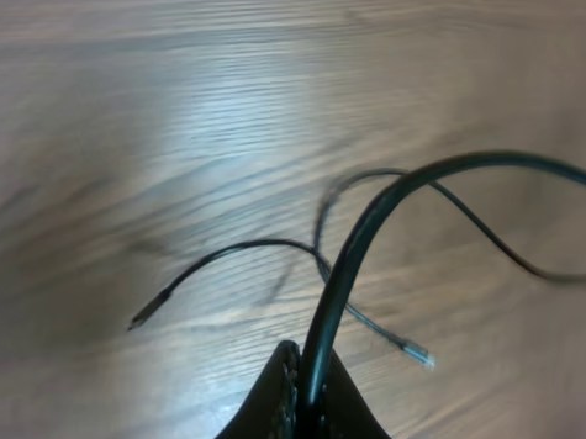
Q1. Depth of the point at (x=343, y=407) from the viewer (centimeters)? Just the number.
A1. 6.2

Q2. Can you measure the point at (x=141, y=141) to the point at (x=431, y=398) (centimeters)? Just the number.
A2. 36.2

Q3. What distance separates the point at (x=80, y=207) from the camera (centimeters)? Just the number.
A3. 28.6

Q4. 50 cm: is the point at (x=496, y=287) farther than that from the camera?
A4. no

